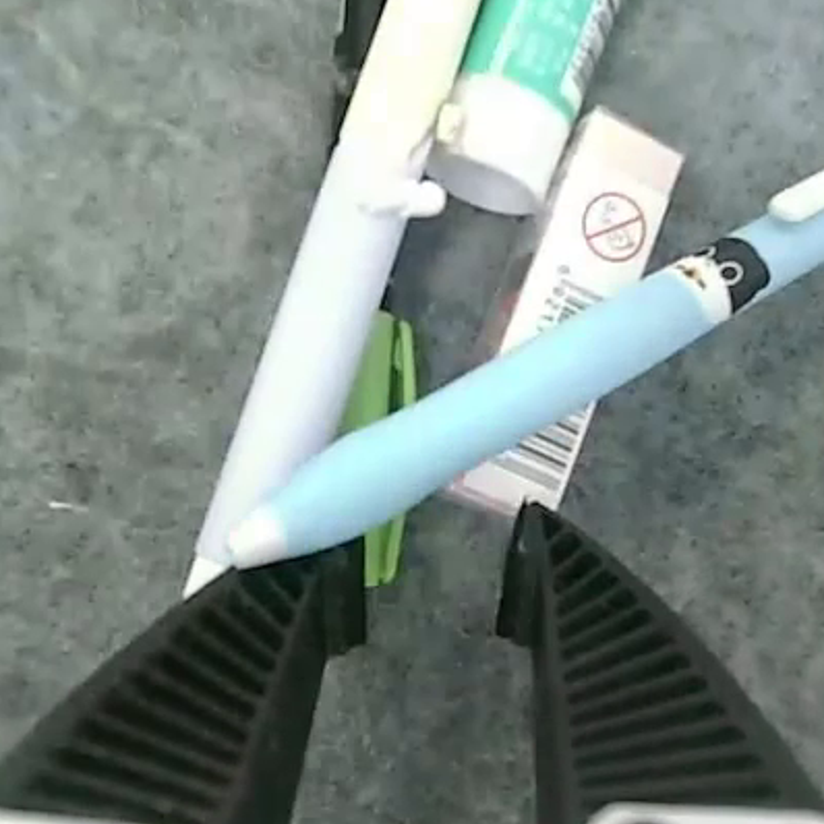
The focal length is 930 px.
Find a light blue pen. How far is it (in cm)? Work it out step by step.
Location: (589, 359)
Edges: (595, 302), (637, 377)
Size in pixels = √((637 − 595)² + (377 − 302)²) = 86 px
Actual size ≈ 1.1 cm
Depth = focal length × actual size ÷ size in pixels = 930 × 1.1 ÷ 86 = 11.9 cm
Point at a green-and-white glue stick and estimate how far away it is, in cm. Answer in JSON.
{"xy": [557, 17], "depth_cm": 12.5}
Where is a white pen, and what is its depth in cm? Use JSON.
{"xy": [359, 220], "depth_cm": 11.7}
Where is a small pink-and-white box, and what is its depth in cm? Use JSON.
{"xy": [584, 297], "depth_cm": 12.7}
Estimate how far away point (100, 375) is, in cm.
13.1
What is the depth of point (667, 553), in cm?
14.1
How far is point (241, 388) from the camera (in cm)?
13.4
